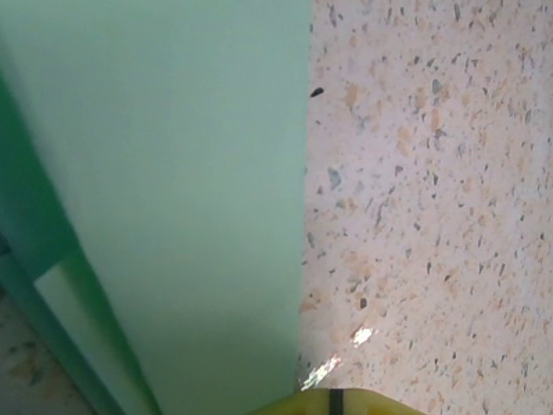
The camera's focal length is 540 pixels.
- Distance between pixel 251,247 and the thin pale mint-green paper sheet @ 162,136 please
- About 2.1 centimetres.
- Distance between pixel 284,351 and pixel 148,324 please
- About 2.6 centimetres.
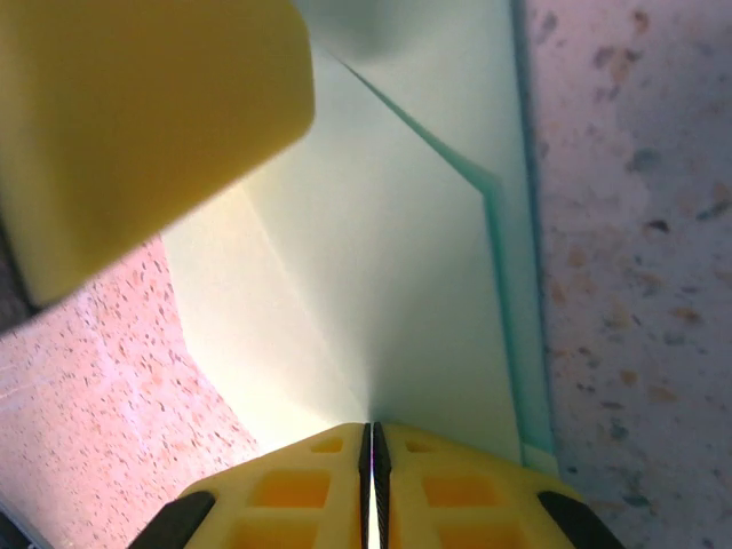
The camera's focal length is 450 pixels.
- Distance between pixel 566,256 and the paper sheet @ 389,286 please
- About 3.1 centimetres.
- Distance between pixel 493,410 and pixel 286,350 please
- About 5.0 centimetres.
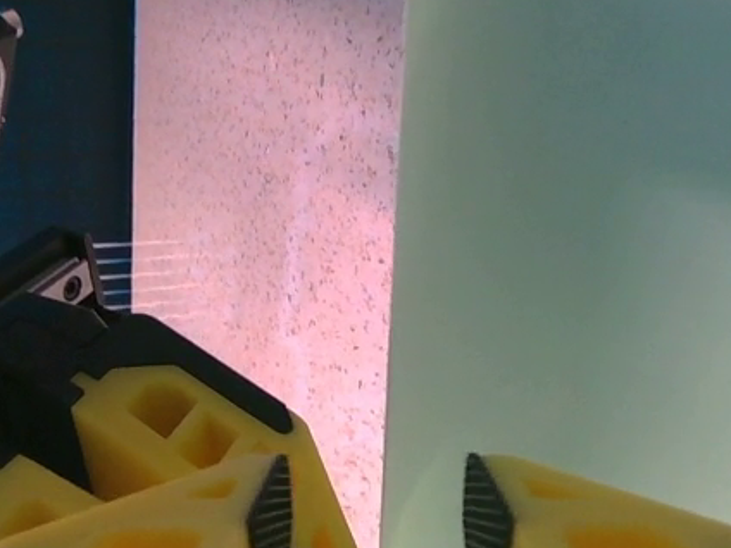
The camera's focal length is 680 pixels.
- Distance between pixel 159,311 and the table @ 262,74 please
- About 31.4 centimetres.
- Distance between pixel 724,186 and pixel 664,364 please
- About 4.0 centimetres.
